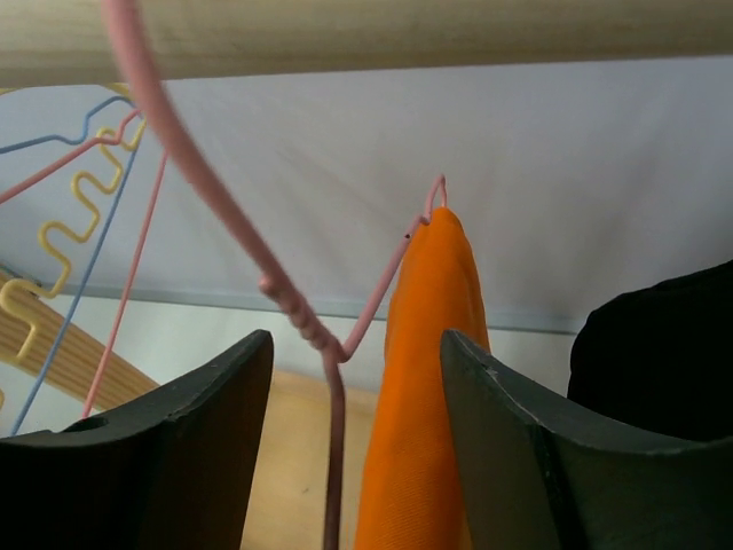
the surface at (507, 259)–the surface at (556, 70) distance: 0.24 m
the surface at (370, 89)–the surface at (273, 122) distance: 0.11 m
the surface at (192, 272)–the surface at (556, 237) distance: 0.55 m
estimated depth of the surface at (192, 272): 0.73 m
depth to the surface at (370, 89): 0.39 m
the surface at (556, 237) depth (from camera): 0.49 m
